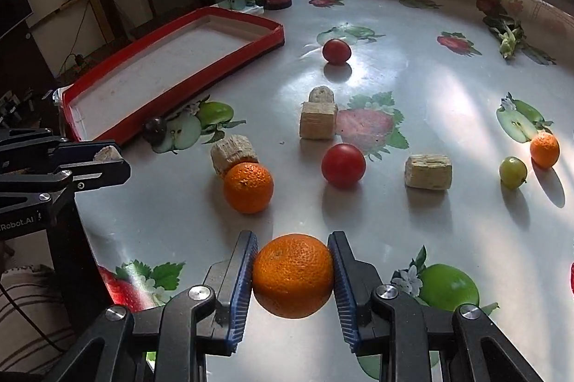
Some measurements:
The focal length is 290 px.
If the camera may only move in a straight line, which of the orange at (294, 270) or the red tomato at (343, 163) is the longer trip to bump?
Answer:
the red tomato
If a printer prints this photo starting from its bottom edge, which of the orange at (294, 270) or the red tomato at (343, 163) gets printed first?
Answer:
the orange
